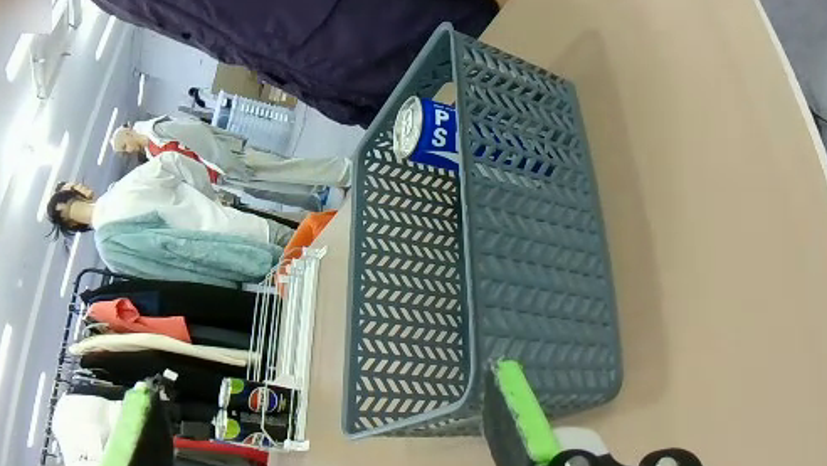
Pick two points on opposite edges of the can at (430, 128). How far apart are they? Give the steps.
Physical size ~ 5.7 cm
Opposite edges: (422, 164), (437, 104)
Apparent size = sqrt((437 - 422)**2 + (164 - 104)**2) = 62 px
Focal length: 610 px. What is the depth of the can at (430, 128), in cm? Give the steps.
Depth = focal length * physical size / apparent size = 610 * 5.7 / 62 = 56.1 cm
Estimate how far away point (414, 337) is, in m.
0.528
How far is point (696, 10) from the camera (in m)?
0.364
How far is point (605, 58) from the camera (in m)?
0.465
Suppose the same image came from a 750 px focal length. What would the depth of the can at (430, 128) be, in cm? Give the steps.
Depth = focal length * physical size / apparent size = 750 * 5.7 / 62 = 69.0 cm
